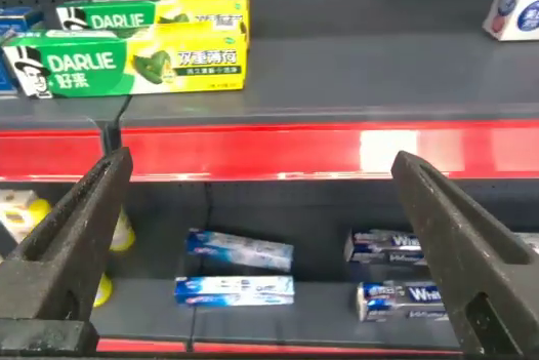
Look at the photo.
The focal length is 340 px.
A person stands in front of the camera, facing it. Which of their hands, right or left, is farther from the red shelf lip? right
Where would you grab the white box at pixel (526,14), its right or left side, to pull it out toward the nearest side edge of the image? right
